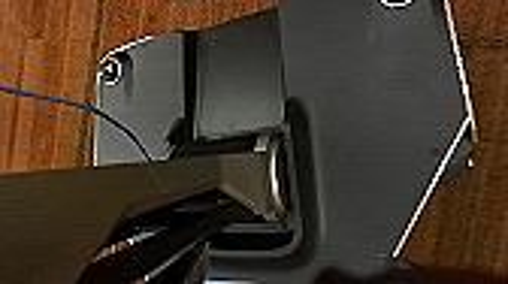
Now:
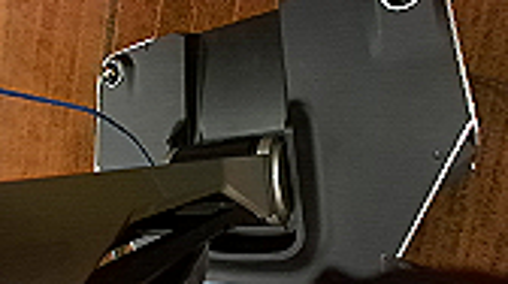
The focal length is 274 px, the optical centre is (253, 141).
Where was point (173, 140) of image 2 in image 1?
[172, 137]
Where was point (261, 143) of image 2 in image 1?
[258, 140]
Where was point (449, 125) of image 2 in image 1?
[446, 122]
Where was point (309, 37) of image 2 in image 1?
[308, 34]
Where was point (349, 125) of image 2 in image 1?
[346, 122]
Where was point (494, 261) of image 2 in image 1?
[491, 258]
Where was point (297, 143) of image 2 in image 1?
[295, 140]
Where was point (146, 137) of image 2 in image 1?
[144, 134]
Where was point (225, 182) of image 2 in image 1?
[222, 179]
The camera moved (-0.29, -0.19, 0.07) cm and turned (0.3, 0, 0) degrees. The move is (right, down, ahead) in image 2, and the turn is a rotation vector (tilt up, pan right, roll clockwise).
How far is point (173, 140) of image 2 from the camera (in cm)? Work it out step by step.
Same point in image 1: (172, 137)
Lens distortion: small
Corrected for the turn = (172, 137) rotated by (-0.3, 0, 0) degrees = (172, 138)
Parallax in y = 138 - 140 = -2 px, too small to triangulate
Depth ≈ 48.4 cm
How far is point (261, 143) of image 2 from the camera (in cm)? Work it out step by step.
Same point in image 1: (258, 140)
Lens distortion: small
Corrected for the turn = (258, 140) rotated by (-0.3, 0, 0) degrees = (258, 141)
Parallax in x = 258 - 261 = -3 px, too small to triangulate
Depth ≈ 34.1 cm
